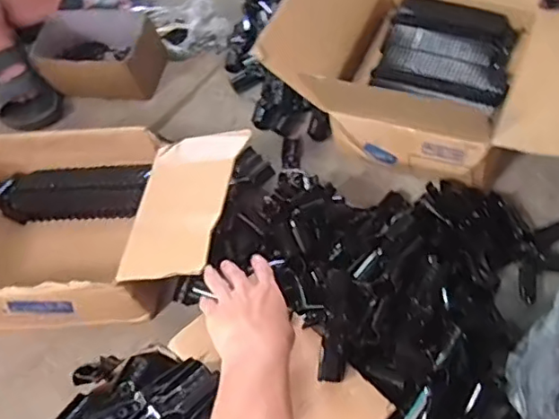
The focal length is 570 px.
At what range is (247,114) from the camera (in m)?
1.09

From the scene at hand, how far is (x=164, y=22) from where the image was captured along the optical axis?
1.24 m

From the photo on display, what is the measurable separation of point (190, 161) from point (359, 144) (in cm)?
25.9

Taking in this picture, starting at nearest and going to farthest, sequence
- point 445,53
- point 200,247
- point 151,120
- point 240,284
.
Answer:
point 240,284 < point 200,247 < point 445,53 < point 151,120

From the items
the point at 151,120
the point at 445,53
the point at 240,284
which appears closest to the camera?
the point at 240,284

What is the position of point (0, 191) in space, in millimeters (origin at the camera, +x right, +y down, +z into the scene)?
(-441, -28, 1052)

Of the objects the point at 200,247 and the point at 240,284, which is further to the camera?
the point at 200,247

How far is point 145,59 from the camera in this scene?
113.9 centimetres

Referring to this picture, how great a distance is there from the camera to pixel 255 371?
1.522ft

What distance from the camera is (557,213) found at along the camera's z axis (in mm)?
853

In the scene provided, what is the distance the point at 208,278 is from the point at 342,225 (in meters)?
0.26

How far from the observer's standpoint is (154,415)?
652 millimetres

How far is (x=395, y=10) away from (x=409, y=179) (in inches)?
12.66

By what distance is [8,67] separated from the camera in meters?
1.14

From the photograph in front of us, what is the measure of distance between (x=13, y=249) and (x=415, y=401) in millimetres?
748

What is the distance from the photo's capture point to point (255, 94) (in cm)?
110.8

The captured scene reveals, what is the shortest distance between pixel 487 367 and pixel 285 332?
0.31 metres

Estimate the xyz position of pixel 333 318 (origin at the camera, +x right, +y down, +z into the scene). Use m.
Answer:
(0.069, 0.130, 0.667)

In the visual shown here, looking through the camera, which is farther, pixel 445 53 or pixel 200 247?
pixel 445 53

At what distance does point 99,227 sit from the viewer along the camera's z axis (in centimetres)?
115.0

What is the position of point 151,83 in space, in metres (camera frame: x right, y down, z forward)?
(-0.227, -0.238, 1.157)

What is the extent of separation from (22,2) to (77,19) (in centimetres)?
10.7
